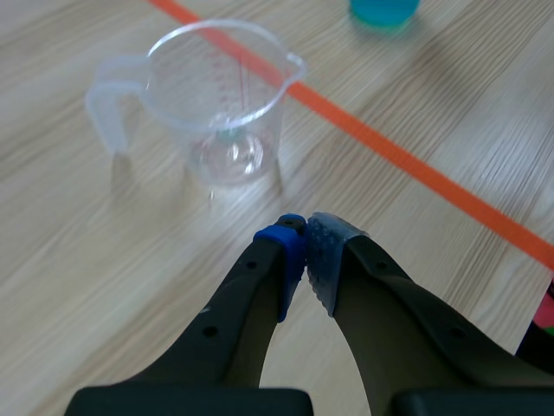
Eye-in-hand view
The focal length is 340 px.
### Find the depth of the surface at (330, 157).
The surface at (330, 157) sits about 28.5 centimetres away.

### How far is the surface at (112, 345) from where the picture was taken?
It's about 21.4 centimetres away.

### How far back from the lens is the surface at (328, 280)?
10.9 centimetres from the camera.

### Which object has the greater depth, the surface at (99, 218) or the surface at (128, 54)?
Probably the surface at (128, 54).

### How far away does the surface at (536, 278) sit from the point where this was shot?
Somewhere near 24.4 centimetres.

### Report the depth value at the surface at (241, 70).
Roughly 27.8 centimetres.

